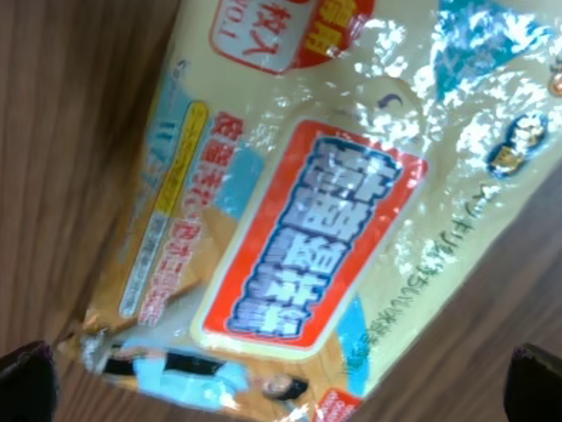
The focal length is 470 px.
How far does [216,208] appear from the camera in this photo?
0.132 m

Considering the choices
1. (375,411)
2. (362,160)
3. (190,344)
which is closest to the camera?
(362,160)

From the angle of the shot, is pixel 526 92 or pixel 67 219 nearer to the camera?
pixel 526 92

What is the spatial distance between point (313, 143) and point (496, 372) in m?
0.161

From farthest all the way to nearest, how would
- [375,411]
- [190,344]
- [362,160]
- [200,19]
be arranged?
[375,411] → [190,344] → [362,160] → [200,19]

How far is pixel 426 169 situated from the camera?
0.132 meters

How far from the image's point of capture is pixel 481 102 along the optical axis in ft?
0.400

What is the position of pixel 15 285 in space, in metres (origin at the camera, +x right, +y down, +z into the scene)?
(-0.118, 0.033, 0.205)

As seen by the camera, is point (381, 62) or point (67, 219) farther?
point (67, 219)

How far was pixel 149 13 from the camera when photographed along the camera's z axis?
139mm

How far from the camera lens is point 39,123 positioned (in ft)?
0.528

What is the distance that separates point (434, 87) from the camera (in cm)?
11.9

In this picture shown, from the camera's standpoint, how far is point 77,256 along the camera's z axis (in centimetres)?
19.4

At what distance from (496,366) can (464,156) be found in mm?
132

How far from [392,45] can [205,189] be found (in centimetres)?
6.1

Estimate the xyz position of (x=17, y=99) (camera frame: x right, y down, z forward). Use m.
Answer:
(-0.090, -0.038, 0.156)

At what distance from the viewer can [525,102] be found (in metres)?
0.122

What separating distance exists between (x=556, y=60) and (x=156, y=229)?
11.7 cm

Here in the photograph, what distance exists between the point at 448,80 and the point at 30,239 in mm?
169

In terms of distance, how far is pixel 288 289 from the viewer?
15.4 centimetres

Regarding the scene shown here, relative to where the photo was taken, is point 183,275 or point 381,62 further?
point 183,275

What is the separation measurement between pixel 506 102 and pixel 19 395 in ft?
0.424

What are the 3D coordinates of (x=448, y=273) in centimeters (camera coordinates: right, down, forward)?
(5.7, 2.1, 15.7)
